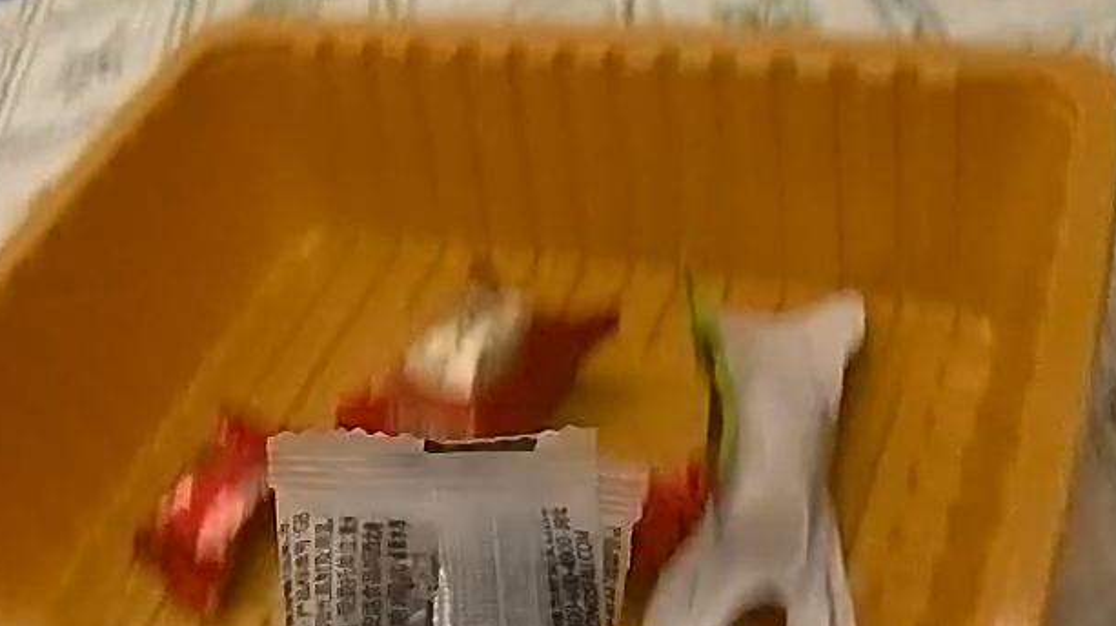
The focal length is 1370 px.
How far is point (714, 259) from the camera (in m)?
0.36
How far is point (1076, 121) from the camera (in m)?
0.27
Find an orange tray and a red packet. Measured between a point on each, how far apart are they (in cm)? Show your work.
Orange tray: at (295, 193), depth ≈ 41.5 cm
Red packet: at (195, 537), depth ≈ 32.9 cm
Difference across the image ≈ 9.6 cm
Depth difference = 41.5 - 32.9 = 8.6 cm
Straight-line distance = √(difference across the image² + depth difference²) = √(9.6² + 8.6²) = 12.9 cm
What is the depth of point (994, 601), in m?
0.20
